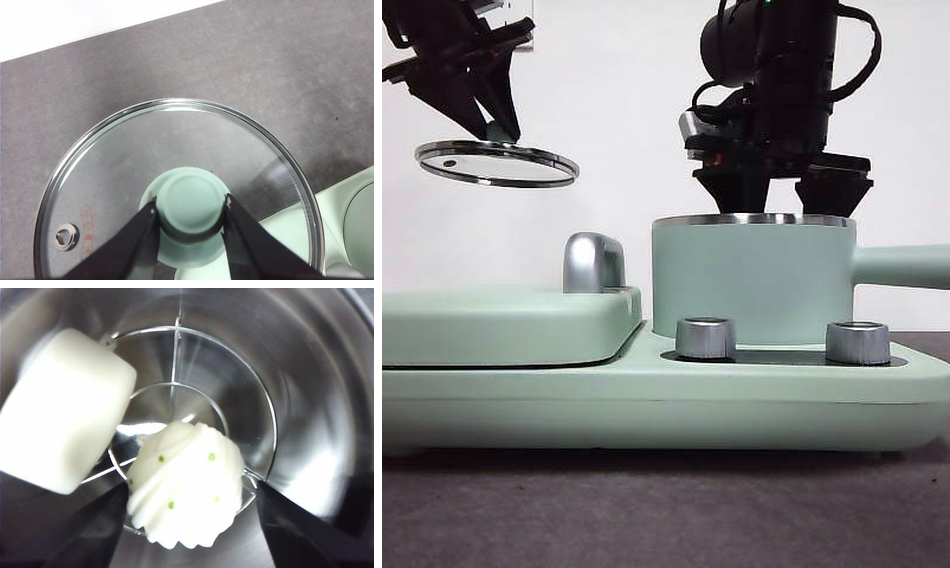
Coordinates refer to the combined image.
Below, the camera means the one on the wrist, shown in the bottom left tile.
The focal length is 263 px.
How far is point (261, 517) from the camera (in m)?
0.11
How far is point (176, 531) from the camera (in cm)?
10.3
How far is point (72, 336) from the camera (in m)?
0.10
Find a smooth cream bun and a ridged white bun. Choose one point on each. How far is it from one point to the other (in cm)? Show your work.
Smooth cream bun: pixel (65, 410), depth ≈ 8.9 cm
Ridged white bun: pixel (181, 463), depth ≈ 10.0 cm
Difference in the image plane ≈ 4.3 cm
Depth difference = 10.0 − 8.9 = 1.1 cm
Distance = √(difference in the image plane² + depth difference²) = √(4.3² + 1.1²) = 4.4 cm
